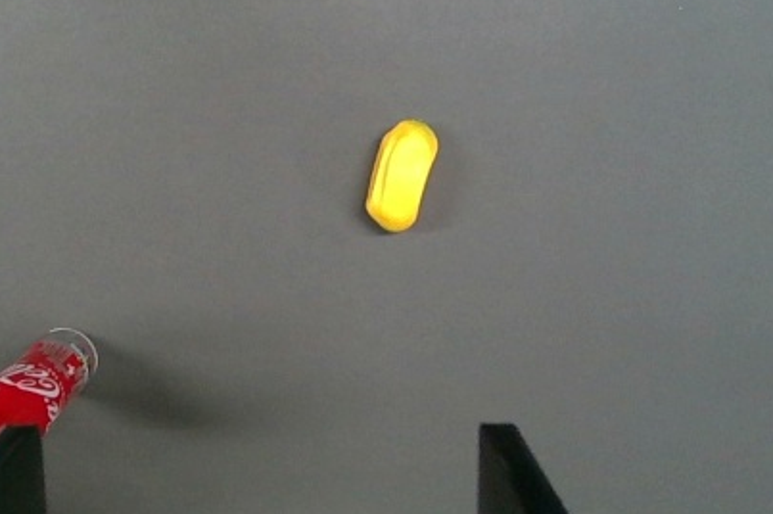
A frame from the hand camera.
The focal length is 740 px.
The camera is 577mm above the table.
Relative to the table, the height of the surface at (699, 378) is 0mm.
